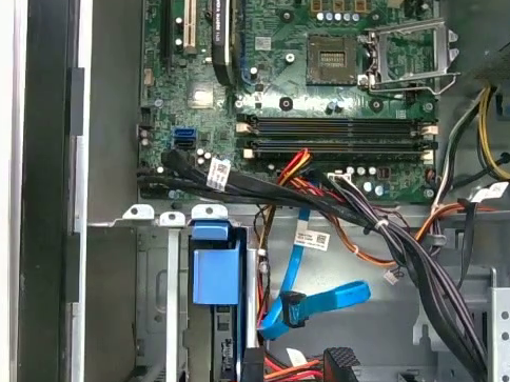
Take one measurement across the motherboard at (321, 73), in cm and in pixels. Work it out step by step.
Real size ≈ 24.0 cm
Edge pixels: (142, 66), (438, 78)
Size in pixels = √((438 − 142)² + (78 − 66)²) = 296 px
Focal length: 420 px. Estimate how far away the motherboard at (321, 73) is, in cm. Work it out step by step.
Distance = focal length × real size / size in pixels = 420 × 24.0 / 296 = 34.1 cm
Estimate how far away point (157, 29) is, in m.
0.348
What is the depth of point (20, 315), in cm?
18.3
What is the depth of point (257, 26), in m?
0.350
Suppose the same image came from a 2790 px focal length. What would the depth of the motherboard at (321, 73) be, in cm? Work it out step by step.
Distance = focal length × real size / size in pixels = 2790 × 24.0 / 296 = 226.2 cm
